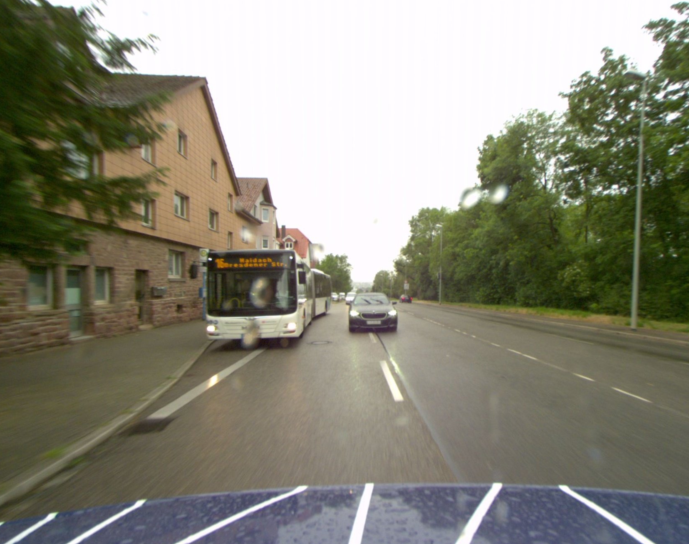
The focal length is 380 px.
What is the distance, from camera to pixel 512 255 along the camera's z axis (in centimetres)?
2961

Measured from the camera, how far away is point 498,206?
27.2 m

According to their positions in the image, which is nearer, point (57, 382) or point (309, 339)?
point (57, 382)

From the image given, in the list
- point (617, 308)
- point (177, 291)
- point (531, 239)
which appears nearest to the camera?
point (177, 291)

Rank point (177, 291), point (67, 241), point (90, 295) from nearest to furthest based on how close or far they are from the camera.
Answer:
point (67, 241), point (90, 295), point (177, 291)

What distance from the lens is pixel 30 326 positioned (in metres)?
9.35

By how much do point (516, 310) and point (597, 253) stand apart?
774 centimetres

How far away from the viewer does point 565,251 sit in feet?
91.4

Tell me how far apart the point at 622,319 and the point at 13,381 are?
73.1ft

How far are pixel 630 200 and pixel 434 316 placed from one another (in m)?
11.4

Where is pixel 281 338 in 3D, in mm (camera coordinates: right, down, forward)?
(-1668, 1833, 10362)

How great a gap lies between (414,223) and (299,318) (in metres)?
66.0

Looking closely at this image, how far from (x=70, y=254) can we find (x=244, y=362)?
472 centimetres

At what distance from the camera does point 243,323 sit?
33.7ft

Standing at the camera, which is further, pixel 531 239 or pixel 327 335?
pixel 531 239

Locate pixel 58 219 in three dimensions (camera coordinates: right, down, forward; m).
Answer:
(-4.14, -0.74, 5.90)

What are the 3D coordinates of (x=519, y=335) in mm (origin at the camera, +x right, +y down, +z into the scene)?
(6289, 2278, 12994)

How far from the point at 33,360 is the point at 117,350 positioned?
1.96 meters

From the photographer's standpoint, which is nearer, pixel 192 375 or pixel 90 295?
pixel 192 375

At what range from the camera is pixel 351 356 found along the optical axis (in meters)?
9.52

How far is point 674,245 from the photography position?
54.9ft

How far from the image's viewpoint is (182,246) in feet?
58.3

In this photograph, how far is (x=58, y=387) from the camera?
22.1 feet
